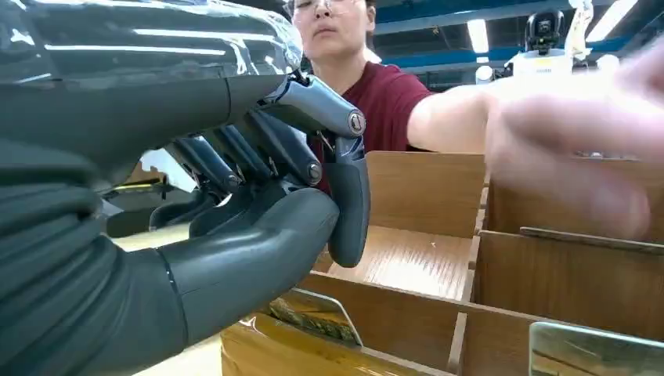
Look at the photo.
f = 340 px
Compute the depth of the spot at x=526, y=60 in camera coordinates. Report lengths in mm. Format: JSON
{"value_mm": 1904}
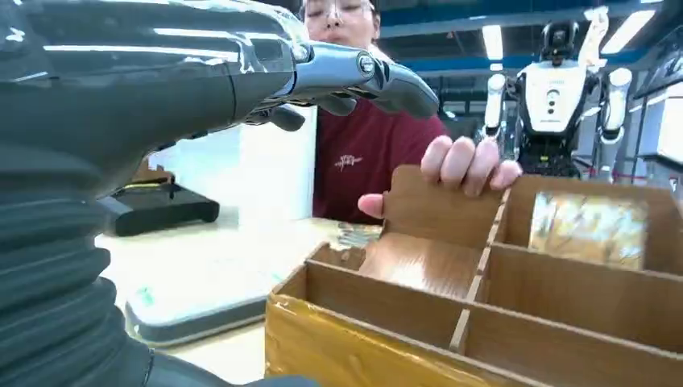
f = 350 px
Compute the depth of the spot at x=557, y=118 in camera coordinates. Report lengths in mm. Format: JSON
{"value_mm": 1909}
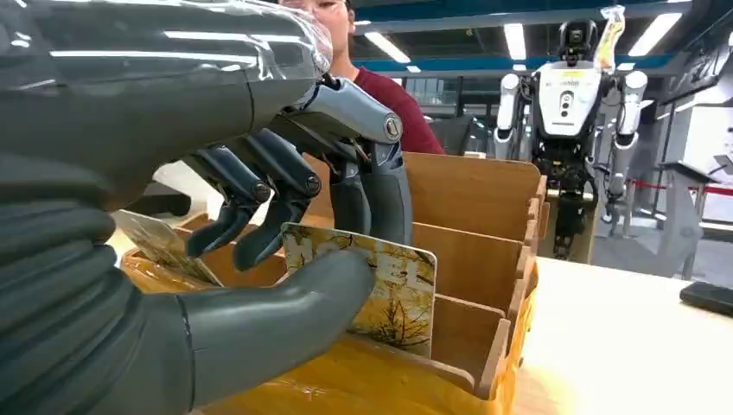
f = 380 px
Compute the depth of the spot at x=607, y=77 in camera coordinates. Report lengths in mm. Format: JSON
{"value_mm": 1830}
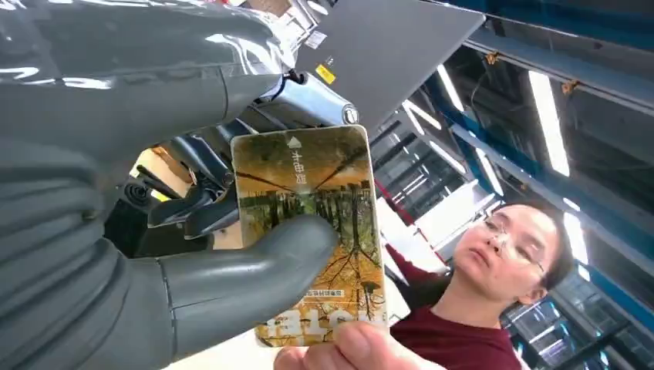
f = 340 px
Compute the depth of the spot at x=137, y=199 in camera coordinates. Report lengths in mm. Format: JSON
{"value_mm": 491}
